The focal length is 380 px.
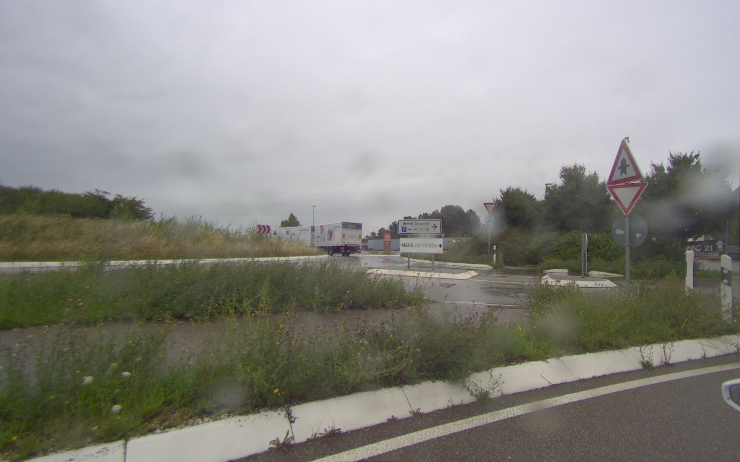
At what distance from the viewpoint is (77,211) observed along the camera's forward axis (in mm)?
29069

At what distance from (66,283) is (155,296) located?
1938 mm

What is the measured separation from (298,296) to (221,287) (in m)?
1.29

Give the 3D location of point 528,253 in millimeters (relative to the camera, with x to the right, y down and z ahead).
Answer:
(10672, 1267, 25923)

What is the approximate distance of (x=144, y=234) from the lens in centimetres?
2103

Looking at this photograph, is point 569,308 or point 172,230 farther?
point 172,230

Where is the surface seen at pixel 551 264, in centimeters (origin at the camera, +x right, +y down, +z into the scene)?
(951, 155, 2020)

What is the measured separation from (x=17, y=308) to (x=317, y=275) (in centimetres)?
456

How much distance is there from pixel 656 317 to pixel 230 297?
6898 mm

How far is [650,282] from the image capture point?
250 inches

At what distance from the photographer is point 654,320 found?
534 centimetres

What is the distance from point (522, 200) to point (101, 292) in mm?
33415

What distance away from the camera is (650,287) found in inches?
243

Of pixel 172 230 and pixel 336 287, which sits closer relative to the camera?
pixel 336 287

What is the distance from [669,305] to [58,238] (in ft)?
75.9

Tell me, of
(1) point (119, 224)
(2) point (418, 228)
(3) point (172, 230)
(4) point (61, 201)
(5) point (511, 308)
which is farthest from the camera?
(4) point (61, 201)

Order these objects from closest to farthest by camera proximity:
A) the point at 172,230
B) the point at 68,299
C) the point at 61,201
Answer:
the point at 68,299 < the point at 172,230 < the point at 61,201

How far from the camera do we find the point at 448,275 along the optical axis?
13.9 meters

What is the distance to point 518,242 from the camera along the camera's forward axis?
27.9 meters

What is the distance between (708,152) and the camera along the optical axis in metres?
5.85

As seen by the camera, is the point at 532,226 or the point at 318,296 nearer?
the point at 318,296

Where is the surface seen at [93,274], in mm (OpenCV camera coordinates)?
(-4592, 641, 6226)

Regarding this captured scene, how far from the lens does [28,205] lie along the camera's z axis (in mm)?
26377
